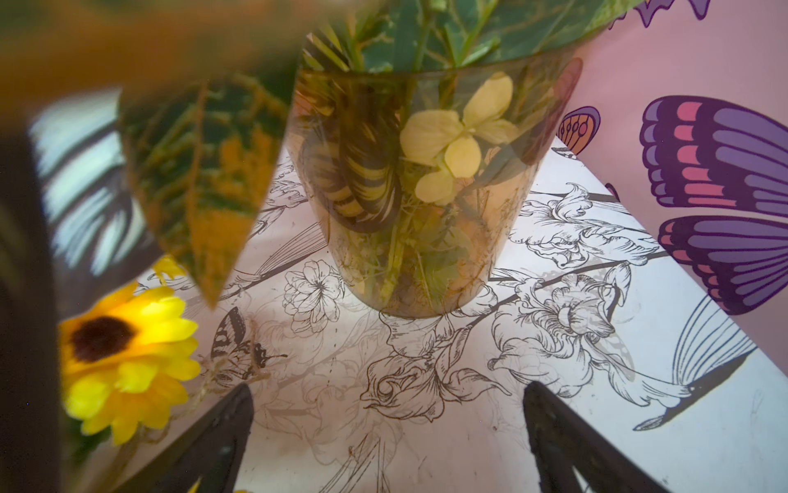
How far does the TCP still need to travel forward to reach the level of the sunflower pot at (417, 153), in cm? No need to be exact. Digits only.
4

From the wrist cam's point of view, where is the sunflower pot relative to the gripper's aim, horizontally and vertically, in cm? No need to be exact.
right by 1, up by 7

